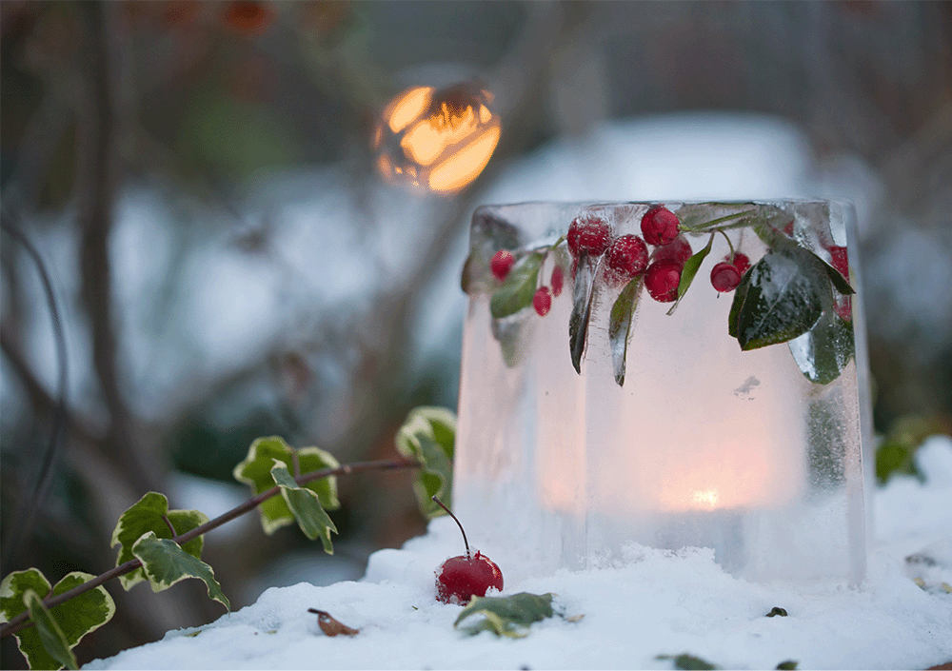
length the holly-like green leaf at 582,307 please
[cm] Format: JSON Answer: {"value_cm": 3.5}
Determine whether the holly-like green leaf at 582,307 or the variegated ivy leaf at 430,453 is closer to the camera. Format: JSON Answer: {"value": "holly-like green leaf"}
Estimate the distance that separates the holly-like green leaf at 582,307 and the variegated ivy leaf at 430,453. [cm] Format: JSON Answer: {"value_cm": 10.0}
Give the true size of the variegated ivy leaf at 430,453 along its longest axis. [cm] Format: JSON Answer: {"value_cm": 4.2}
